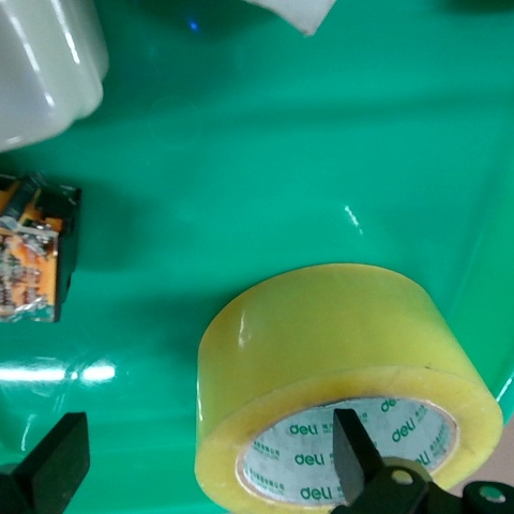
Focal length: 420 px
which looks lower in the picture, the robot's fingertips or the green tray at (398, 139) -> The robot's fingertips.
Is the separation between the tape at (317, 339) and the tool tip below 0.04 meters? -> No.
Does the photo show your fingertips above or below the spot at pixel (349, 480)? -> Above.
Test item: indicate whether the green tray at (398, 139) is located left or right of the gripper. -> Right.
